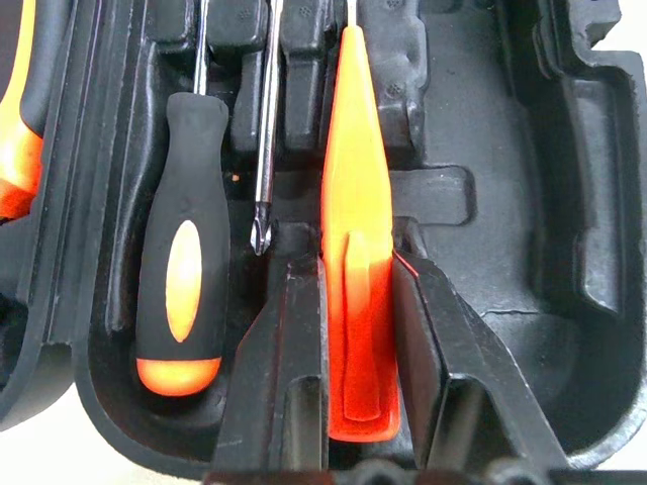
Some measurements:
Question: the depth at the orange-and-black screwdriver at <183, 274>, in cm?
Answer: ~10.0 cm.

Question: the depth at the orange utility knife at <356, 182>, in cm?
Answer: ~9.4 cm.

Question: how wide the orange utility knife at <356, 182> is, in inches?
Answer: ~0.6 in.

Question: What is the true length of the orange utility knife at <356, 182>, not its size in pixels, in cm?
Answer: ~10.6 cm.

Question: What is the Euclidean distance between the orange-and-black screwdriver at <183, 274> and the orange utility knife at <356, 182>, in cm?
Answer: ~4.9 cm.

